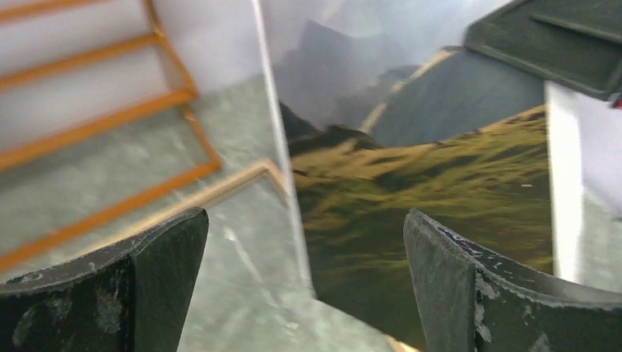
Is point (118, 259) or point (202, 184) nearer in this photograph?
point (118, 259)

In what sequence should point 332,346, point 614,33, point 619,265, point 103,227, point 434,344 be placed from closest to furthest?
point 434,344 < point 614,33 < point 332,346 < point 103,227 < point 619,265

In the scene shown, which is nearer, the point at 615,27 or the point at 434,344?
the point at 434,344

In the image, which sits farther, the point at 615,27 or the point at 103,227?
the point at 103,227

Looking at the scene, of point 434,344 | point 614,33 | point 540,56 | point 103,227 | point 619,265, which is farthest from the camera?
point 619,265

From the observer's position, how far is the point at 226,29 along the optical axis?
0.618 metres

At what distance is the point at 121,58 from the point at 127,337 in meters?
0.544

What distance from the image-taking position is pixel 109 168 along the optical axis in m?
0.589

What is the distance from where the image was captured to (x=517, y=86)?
0.626 ft

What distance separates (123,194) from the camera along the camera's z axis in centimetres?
56.8

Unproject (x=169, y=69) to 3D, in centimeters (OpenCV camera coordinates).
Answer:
(-21.3, -16.1, 53.7)

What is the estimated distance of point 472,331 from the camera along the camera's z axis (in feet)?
0.267

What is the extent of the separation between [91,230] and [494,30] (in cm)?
56.6

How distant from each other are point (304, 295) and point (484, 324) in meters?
0.466

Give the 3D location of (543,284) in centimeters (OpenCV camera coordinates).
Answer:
(4.8, 2.2, 7.2)

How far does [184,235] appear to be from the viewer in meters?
0.124

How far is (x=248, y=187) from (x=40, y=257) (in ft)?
1.005

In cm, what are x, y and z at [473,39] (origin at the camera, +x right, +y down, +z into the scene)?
(9.0, -7.6, 19.3)

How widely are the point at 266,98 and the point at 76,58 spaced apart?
1.044ft

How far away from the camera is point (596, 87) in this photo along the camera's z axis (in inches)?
5.98

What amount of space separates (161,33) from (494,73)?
1.512 ft

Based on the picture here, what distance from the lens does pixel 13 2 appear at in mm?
410

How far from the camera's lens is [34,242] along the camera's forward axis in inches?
20.25
